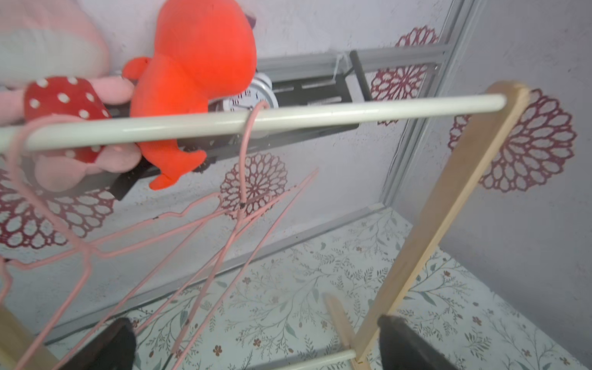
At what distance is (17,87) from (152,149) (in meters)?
0.124

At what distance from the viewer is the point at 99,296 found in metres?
0.476

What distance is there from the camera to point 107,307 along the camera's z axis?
490mm

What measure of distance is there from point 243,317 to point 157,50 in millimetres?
459

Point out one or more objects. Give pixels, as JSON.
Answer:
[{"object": "pink hangers", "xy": [244, 163]}]

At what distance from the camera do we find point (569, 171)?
0.544 metres

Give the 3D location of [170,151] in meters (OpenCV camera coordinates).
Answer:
(-0.135, -0.033, 0.262)

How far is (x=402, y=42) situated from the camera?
55.8cm

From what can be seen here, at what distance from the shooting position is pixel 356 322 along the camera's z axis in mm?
536

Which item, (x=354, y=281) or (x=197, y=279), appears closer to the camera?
(x=197, y=279)

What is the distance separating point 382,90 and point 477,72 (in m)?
0.206

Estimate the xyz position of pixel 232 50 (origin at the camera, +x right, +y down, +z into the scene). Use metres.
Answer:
(-0.068, -0.133, 0.265)

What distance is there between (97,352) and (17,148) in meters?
0.124

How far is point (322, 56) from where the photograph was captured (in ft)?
1.483

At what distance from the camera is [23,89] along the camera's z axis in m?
0.207

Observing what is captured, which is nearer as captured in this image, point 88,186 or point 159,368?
point 88,186

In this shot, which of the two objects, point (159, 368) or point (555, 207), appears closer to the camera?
point (159, 368)

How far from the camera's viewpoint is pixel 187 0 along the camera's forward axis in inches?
10.16
